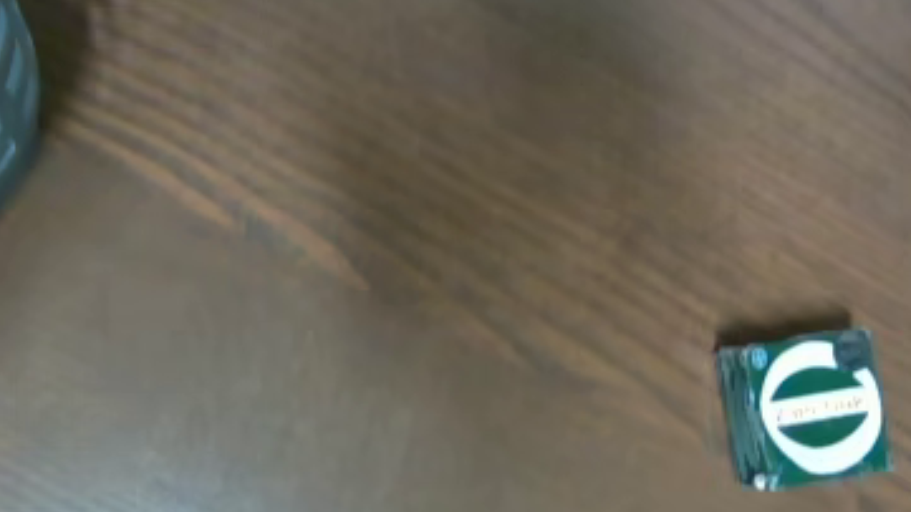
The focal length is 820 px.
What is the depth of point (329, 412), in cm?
34.3
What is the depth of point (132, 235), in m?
0.339
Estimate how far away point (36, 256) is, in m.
0.332
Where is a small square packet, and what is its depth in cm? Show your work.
Pixel: (808, 430)
Edge pixels: (727, 423), (881, 396)
Apparent size = √((881 - 727)² + (423 - 396)²) = 156 px
Physical size ≈ 6.6 cm
Depth = focal length × physical size / apparent size = 820 × 6.6 / 156 = 34.7 cm
